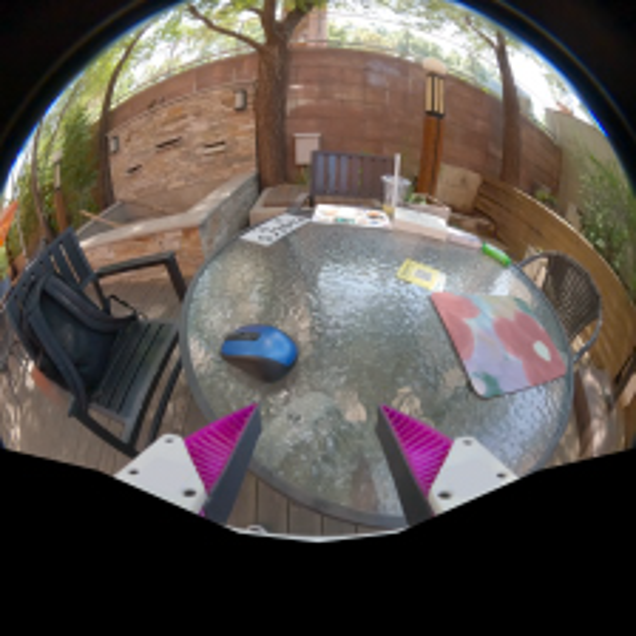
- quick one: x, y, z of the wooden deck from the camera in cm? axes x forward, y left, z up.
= [72.1, 24.9, -73.2]
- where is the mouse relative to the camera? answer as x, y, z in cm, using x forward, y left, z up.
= [25.5, 5.9, -3.8]
